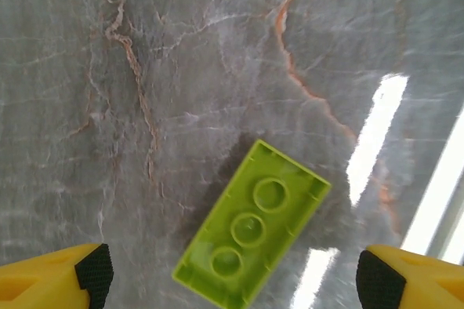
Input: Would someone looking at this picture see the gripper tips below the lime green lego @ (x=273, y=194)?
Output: Yep.
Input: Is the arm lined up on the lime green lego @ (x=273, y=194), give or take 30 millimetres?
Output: Yep.
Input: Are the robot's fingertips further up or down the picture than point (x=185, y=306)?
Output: The robot's fingertips are further up in the picture.
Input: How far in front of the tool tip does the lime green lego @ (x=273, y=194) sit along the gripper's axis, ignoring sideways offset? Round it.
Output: 1 inch.
